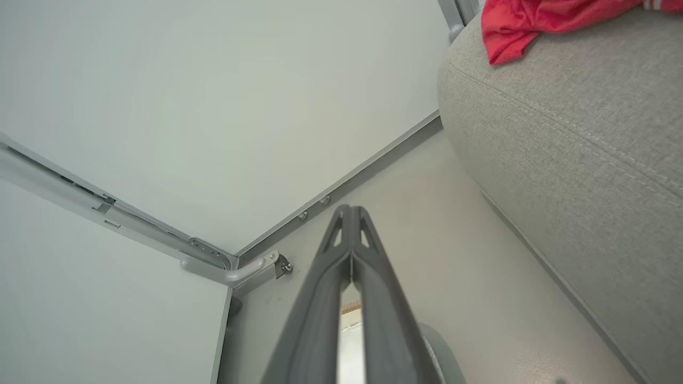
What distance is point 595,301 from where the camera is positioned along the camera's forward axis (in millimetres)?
234

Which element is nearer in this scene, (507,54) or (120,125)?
(507,54)

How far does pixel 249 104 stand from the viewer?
62.1 cm

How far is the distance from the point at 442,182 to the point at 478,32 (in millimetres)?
383

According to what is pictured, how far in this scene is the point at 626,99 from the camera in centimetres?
16.1

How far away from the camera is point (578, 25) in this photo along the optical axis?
7.50 inches

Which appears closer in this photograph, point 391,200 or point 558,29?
point 558,29

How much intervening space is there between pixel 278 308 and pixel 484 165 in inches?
26.60

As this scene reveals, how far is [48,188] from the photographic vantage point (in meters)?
0.571

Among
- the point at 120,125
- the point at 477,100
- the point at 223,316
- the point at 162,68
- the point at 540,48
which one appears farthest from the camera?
the point at 223,316

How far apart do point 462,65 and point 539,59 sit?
0.346ft

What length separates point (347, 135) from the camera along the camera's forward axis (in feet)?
2.319

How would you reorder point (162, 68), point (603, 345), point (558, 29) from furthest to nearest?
1. point (162, 68)
2. point (603, 345)
3. point (558, 29)

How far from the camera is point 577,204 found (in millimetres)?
190

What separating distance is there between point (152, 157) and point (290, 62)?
0.433 meters

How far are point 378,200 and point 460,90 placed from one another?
45.9cm

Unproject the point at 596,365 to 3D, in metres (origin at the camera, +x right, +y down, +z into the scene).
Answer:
(0.333, 0.227, 0.317)

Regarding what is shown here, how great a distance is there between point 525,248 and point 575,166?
0.325 m

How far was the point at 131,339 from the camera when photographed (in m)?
0.545

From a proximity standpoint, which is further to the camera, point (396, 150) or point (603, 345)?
point (396, 150)

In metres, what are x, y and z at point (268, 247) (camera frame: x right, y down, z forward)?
(-0.269, 0.211, 0.966)

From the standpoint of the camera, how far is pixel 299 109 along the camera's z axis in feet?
2.116

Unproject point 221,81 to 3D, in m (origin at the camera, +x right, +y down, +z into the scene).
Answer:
(-0.269, -0.247, 0.580)
